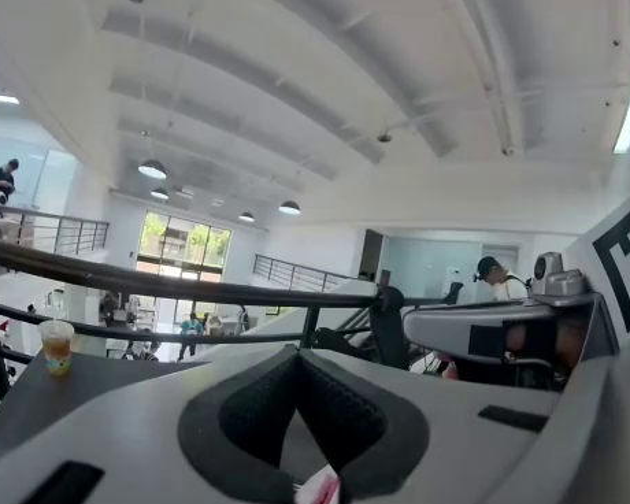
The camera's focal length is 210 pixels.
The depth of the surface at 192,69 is 90.5 inches.
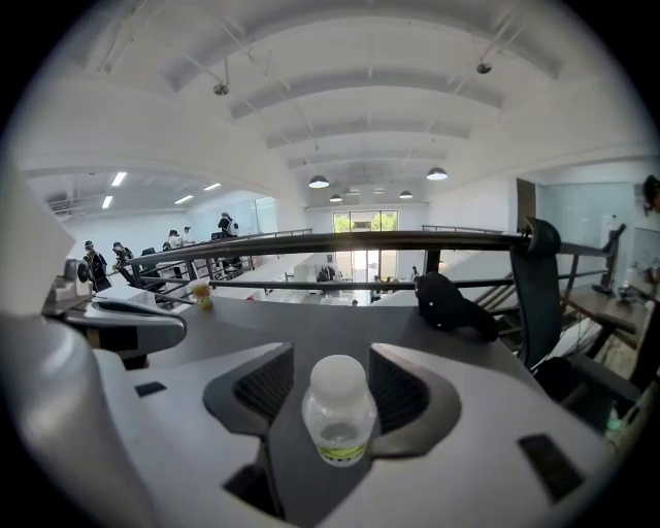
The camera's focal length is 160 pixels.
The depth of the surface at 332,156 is 184.2 inches.
